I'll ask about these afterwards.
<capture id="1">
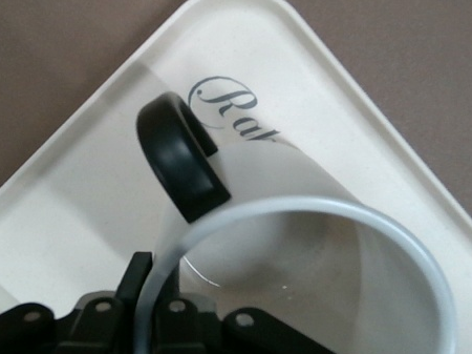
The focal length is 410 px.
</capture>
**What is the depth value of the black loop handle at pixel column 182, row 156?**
11.7 cm.

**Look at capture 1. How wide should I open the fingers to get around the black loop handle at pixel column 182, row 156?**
1.6 cm.

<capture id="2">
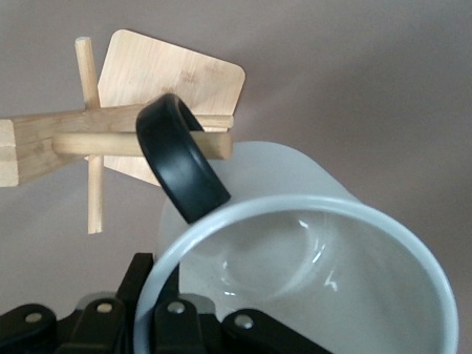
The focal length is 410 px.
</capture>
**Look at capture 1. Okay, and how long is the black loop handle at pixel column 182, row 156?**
3.8 cm.

